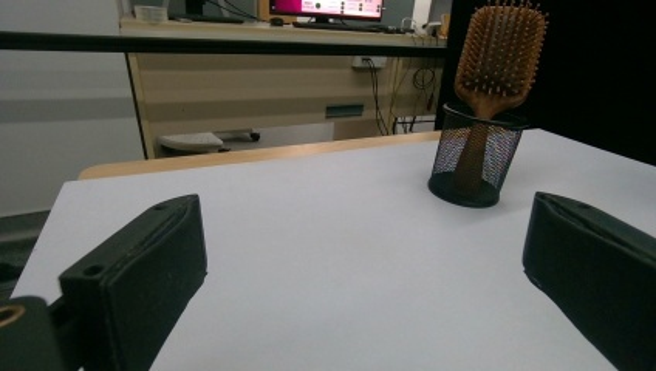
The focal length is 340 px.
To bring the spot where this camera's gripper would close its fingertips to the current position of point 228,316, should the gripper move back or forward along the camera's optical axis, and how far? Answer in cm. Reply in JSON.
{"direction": "forward", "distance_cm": 10.5}

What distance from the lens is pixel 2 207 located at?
1183 millimetres

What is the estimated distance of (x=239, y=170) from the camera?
417 millimetres

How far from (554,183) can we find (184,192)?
1.534 ft

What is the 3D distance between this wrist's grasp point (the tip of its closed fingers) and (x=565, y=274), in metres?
0.06

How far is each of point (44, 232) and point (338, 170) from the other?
304 millimetres

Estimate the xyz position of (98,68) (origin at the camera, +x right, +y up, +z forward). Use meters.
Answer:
(-0.785, 0.399, 1.134)

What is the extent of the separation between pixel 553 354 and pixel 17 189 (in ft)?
5.16

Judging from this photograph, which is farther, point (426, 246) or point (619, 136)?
point (619, 136)

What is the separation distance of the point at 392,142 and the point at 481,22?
262 millimetres

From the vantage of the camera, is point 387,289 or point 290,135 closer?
point 387,289

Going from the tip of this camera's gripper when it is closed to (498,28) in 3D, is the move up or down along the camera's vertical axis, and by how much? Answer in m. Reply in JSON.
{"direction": "up", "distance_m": 0.181}

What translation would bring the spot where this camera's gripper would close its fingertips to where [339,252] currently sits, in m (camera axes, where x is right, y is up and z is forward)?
(0.000, -0.050, 0.173)

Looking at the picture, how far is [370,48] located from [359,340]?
123.3 cm

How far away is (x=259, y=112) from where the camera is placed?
4.935ft

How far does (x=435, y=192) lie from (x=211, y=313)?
27.7cm

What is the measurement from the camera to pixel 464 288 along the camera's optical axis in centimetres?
25.7

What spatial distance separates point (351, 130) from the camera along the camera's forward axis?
1999mm

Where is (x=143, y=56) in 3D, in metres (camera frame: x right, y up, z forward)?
(-0.668, 0.466, 1.200)

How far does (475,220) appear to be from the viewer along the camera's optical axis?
0.35 m

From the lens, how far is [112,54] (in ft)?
3.73

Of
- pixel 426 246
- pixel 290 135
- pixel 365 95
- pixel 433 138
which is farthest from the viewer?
pixel 290 135

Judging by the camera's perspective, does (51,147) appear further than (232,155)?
Yes

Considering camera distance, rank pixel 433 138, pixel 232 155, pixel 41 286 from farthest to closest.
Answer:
pixel 433 138 > pixel 232 155 > pixel 41 286

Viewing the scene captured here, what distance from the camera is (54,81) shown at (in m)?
1.09

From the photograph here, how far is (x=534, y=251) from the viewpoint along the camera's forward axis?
0.09 metres

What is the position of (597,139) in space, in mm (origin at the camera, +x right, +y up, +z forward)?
(789, 134, 975)
